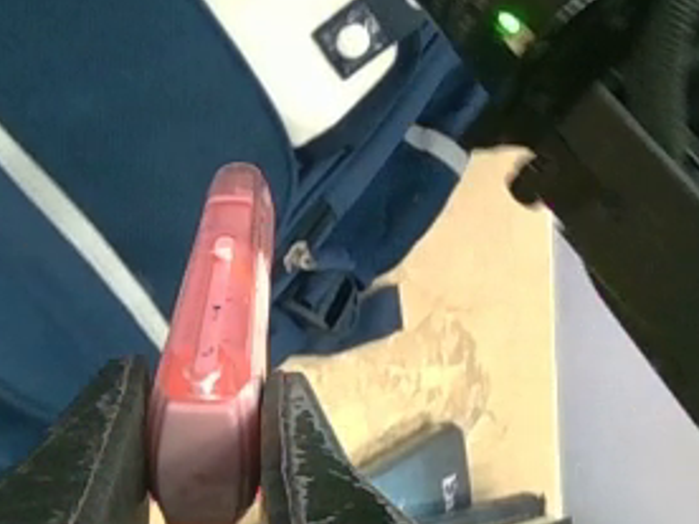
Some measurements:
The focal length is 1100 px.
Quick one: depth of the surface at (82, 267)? 36.0 centimeters, roughly.
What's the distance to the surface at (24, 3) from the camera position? 34.2 centimeters from the camera.
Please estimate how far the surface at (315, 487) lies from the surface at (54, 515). Somewhere around 2.3 centimeters.
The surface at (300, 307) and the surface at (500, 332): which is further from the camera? The surface at (500, 332), by depth.
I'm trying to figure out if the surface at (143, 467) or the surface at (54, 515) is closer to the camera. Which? The surface at (54, 515), I think.
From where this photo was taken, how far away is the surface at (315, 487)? About 9.9 centimeters from the camera.
